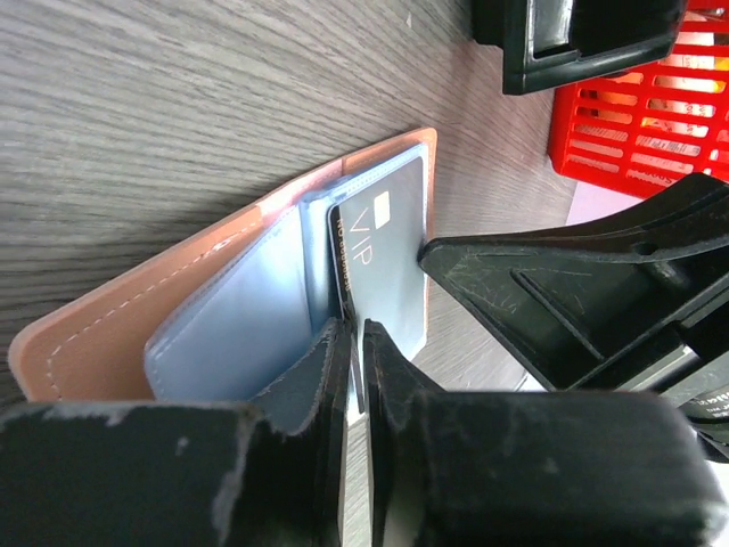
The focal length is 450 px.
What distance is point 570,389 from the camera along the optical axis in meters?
0.178

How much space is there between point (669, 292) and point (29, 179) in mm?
190

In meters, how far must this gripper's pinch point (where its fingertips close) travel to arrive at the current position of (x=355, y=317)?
0.005

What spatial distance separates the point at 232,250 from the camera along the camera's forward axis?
10.7cm

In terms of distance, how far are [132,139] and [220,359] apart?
2.06 inches

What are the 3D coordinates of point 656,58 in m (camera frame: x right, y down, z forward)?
(0.118, -0.088, 0.180)

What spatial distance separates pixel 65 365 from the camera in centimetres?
7.9

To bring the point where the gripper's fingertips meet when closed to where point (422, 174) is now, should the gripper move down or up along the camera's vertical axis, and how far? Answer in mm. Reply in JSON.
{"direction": "up", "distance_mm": 57}

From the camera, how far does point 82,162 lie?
78 mm

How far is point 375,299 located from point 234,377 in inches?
2.46

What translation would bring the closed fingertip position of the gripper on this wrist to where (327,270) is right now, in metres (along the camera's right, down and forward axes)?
(-0.008, -0.020, -0.015)

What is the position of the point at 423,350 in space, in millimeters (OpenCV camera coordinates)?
(34, 43, 261)

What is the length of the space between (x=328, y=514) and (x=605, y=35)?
0.202 meters

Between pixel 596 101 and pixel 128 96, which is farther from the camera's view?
pixel 596 101

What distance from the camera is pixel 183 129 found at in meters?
0.093

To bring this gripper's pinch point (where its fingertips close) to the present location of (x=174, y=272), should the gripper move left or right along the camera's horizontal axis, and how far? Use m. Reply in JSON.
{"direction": "left", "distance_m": 0.037}

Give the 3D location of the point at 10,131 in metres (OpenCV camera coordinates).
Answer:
(-0.054, -0.022, 0.068)

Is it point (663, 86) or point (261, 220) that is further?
point (663, 86)

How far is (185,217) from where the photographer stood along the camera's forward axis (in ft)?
0.324

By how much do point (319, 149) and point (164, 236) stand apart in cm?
5.5

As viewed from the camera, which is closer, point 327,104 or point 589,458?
point 589,458

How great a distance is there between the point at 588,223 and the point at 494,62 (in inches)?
4.16

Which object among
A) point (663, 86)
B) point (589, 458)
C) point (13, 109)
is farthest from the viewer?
point (663, 86)

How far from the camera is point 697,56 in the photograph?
29.7cm

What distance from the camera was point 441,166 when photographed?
0.695ft

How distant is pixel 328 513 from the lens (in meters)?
0.069

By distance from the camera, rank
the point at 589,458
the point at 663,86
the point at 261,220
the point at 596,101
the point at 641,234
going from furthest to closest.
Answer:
the point at 596,101
the point at 663,86
the point at 641,234
the point at 261,220
the point at 589,458
